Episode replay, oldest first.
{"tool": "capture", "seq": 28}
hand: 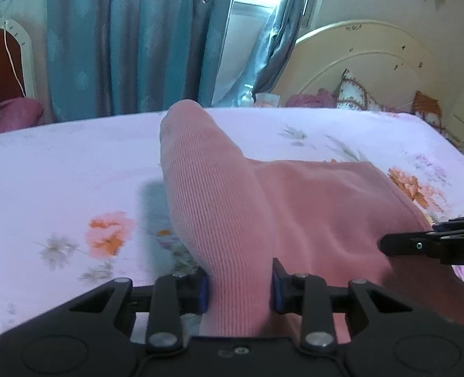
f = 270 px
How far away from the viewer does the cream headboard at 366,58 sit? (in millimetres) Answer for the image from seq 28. 1330
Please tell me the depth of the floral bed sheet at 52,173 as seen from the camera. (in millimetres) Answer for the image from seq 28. 314
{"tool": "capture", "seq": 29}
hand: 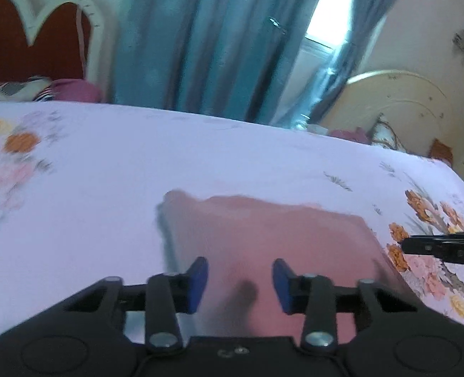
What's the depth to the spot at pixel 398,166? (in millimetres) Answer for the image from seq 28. 475
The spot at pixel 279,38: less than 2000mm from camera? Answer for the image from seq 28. Yes
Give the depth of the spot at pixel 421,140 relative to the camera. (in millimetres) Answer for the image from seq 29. 1682
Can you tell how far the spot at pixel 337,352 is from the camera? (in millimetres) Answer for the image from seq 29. 53
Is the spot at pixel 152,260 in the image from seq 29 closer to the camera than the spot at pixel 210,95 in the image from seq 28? Yes
